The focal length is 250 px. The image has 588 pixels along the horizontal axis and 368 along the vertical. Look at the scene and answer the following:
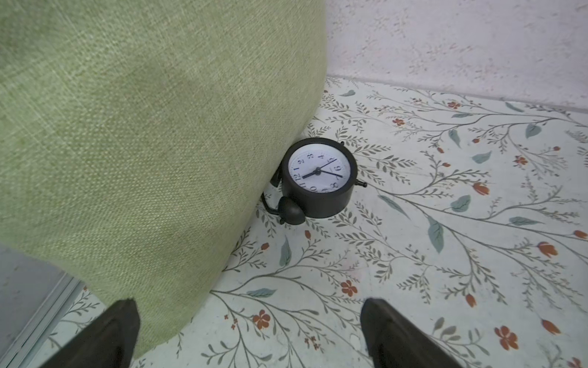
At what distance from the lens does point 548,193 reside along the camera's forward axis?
1.073ft

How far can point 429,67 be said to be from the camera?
1.465 ft

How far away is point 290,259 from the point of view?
0.897ft

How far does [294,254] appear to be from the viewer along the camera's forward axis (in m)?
0.276

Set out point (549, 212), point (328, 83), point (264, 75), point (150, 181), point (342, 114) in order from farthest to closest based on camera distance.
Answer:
point (328, 83) > point (342, 114) > point (549, 212) > point (264, 75) > point (150, 181)

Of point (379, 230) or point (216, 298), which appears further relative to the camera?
point (379, 230)

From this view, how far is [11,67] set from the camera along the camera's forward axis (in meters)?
0.076

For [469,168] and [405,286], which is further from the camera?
[469,168]

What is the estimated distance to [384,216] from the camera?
11.99 inches

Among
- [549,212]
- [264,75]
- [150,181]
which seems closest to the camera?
[150,181]

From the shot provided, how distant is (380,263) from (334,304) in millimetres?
63

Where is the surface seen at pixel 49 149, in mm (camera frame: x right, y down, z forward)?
(-104, -13, 92)

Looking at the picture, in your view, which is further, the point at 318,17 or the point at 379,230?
the point at 379,230

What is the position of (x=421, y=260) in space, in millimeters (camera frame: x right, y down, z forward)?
(125, 72, 279)

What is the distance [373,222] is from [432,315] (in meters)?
0.092

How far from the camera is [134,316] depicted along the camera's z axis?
0.262ft

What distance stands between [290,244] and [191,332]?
0.126 m

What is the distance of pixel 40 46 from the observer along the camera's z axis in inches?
3.14

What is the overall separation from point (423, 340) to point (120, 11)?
0.516ft

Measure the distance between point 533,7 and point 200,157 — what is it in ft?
1.546

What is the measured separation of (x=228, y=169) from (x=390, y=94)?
0.341 metres

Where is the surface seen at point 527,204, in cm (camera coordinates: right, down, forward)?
(25.1, 2.0, 31.9)

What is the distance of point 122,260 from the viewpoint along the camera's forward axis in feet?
0.475
